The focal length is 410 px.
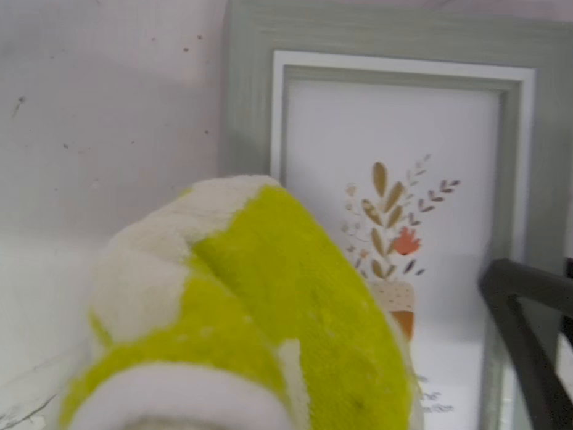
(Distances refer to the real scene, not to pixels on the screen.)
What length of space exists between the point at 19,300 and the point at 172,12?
128mm

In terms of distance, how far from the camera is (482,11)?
199 millimetres

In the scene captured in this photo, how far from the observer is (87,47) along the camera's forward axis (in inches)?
6.41

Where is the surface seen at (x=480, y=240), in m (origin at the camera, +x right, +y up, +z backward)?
(0.079, -0.011, -0.184)

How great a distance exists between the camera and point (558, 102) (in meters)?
0.182

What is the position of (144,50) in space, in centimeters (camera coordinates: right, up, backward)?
(-5.9, 6.3, -16.8)

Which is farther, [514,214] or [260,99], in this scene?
[514,214]

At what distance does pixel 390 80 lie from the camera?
17.1 centimetres

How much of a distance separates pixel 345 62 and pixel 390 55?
0.017 meters

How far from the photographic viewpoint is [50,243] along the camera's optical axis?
159 millimetres

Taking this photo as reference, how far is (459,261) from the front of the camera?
182mm

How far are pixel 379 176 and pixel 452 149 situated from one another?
0.032 meters

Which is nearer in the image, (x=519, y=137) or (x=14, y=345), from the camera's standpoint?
(x=14, y=345)

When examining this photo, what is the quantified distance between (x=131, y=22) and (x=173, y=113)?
0.126ft

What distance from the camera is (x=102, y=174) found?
0.538 ft

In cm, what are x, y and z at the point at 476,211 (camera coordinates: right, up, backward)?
(7.6, 0.1, -18.3)

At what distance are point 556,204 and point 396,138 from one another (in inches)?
2.74

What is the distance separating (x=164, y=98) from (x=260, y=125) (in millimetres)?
44

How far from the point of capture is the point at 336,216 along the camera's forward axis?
17.0 cm

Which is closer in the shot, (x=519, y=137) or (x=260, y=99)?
(x=260, y=99)

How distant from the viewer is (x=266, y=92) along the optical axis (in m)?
0.158
